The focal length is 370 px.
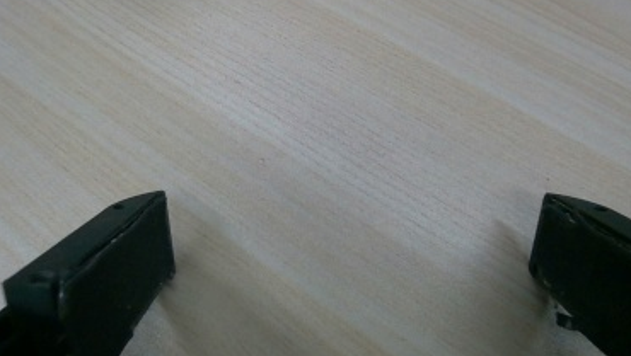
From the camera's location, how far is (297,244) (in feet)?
0.330

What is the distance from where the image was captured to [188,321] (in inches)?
3.69

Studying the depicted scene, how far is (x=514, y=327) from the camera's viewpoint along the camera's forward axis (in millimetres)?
92

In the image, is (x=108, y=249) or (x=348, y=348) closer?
(x=108, y=249)

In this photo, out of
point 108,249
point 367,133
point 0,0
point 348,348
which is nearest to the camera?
point 108,249

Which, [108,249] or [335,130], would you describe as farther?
[335,130]

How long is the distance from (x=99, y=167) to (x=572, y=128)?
0.143 m

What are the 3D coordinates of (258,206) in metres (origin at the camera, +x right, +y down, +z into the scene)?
(-0.016, 0.008, 0.104)

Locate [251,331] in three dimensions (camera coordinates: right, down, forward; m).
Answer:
(-0.016, 0.039, 0.093)

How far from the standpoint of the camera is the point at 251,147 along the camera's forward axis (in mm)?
111

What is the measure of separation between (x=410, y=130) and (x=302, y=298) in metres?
0.058

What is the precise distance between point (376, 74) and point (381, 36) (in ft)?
0.051

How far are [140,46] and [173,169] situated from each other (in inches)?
1.88

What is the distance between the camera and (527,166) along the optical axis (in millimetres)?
108

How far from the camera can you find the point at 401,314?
3.69 inches

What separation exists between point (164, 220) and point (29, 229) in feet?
0.172

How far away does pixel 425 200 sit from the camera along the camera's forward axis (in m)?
0.104

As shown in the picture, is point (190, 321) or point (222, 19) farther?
point (222, 19)

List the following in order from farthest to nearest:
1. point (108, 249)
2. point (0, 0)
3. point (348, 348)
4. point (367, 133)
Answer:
point (0, 0) > point (367, 133) > point (348, 348) > point (108, 249)

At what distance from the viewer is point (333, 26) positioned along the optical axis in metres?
0.127

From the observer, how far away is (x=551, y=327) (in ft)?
0.302

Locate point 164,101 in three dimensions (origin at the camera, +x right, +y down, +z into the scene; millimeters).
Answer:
(-48, -24, 117)
